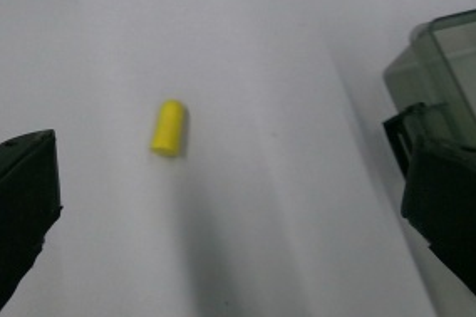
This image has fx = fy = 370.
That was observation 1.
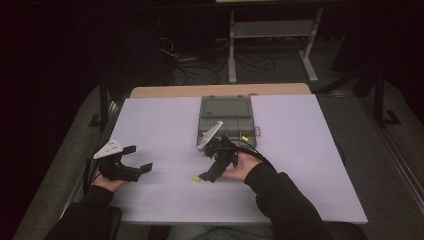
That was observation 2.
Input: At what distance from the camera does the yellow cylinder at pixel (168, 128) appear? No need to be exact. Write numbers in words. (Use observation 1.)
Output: six inches
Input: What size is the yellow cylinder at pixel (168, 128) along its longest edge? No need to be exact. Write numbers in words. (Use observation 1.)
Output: one inch
